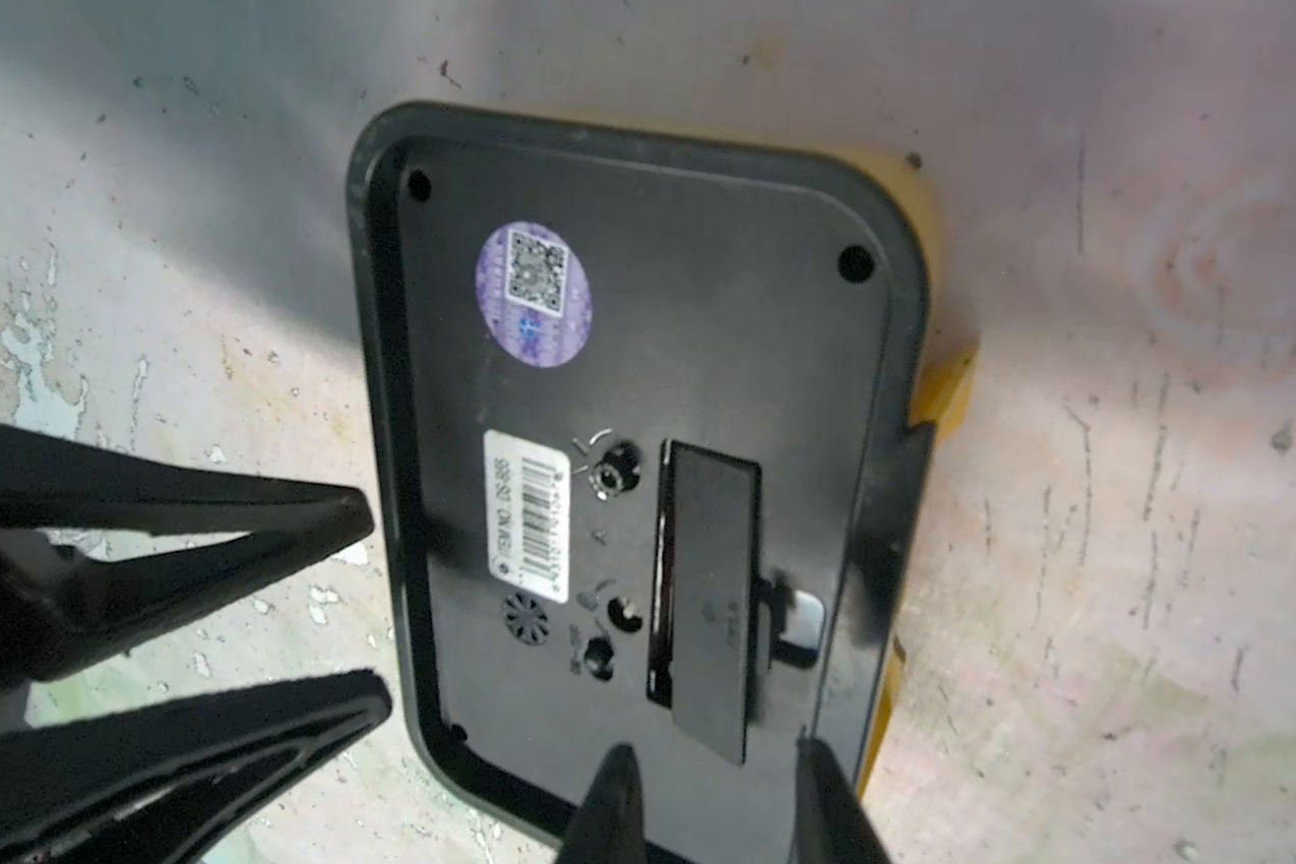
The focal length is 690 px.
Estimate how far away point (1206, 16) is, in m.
0.103
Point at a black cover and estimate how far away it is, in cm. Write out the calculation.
Location: (703, 584)
Edges: (671, 603), (752, 603)
Span in the image = 752 - 671 = 81 px
Physical span: about 1.6 cm
Distance from the camera = focal length * physical span / span in the image = 690 * 1.6 / 81 = 13.6 cm
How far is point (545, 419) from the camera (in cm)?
12.7
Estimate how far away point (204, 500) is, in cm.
13.3
